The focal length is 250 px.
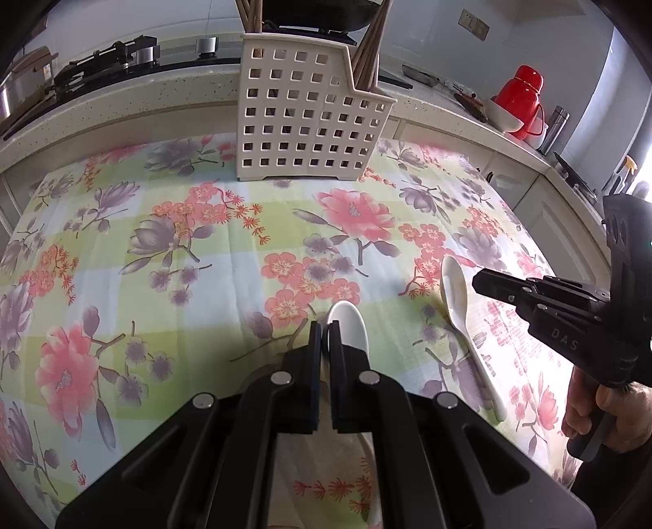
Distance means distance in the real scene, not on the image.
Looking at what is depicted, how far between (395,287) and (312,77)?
0.188m

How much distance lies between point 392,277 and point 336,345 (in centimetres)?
11.8

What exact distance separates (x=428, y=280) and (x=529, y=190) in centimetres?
76.1

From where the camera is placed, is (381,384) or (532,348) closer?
(381,384)

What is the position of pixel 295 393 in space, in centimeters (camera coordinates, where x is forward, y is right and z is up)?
(7.8, -1.0, -4.3)

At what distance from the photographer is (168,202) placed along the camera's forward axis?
0.199 metres

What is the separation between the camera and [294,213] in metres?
0.224

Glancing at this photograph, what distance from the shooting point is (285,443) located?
11.6cm

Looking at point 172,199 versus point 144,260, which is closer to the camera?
point 144,260

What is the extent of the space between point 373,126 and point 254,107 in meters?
0.115

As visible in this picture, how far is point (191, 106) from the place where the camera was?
232mm

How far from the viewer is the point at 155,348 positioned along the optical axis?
0.419 ft

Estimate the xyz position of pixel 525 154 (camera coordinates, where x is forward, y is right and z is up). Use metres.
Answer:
(0.428, 0.500, 0.284)

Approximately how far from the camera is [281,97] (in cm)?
17.1

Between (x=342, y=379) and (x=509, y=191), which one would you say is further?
(x=509, y=191)

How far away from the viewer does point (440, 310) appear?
196 millimetres

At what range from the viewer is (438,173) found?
360mm

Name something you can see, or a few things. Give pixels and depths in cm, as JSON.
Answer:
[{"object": "glossy white ceramic spoon", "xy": [346, 325], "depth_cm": 14.4}, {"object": "floral tablecloth", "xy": [122, 265], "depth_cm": 15.2}, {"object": "cream plastic lattice basket", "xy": [301, 118], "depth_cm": 19.4}]
